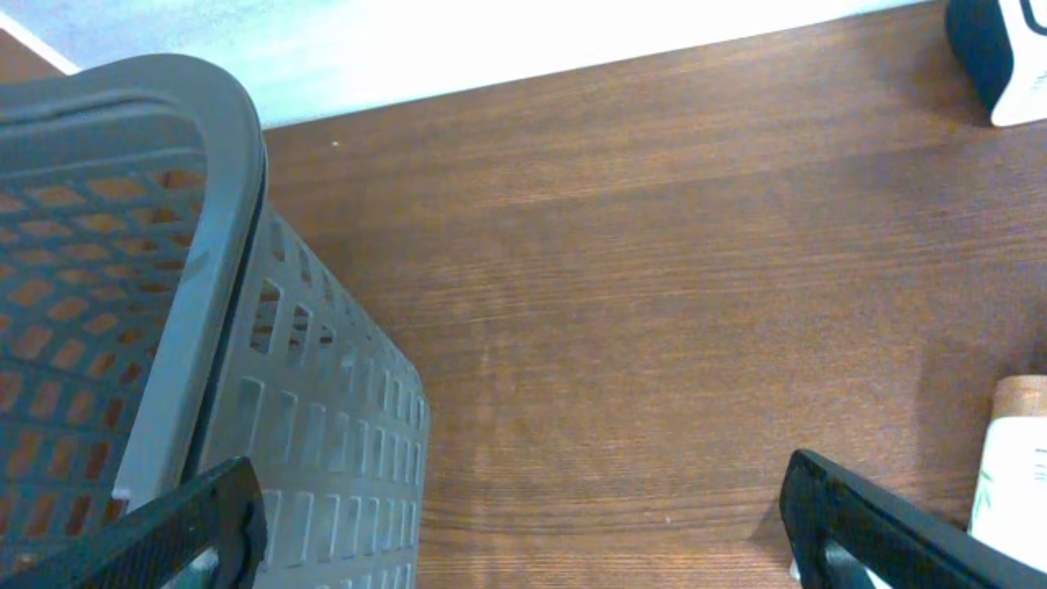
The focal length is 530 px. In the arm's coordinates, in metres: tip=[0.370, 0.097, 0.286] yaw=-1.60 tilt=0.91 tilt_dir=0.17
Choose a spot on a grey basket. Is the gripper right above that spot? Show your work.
Grey basket: at (148, 197)
Where the gripper would land: (626, 523)
Gap right in the image ≈ -0.192 m
Gap up in the image ≈ 0.131 m
Image right, in the arm's axes = (cos(yaw), sin(yaw)) = (cos(-1.60), sin(-1.60)) = (-0.029, -1.000)
Image up, in the arm's axes = (-sin(yaw), cos(yaw)) = (1.000, -0.029)
Move = gap right * image right + gap up * image up = -0.192 * (-0.029, -1.000) + 0.131 * (1.000, -0.029) = (0.137, 0.188) m
Goal = tip + move = (0.370, 0.097) + (0.137, 0.188) = (0.507, 0.285) m
Length of the move = sqrt(0.137^2 + 0.188^2) = 0.233 m
Lined up (within 0.02 m)? 0.233 >= 0.02, so no
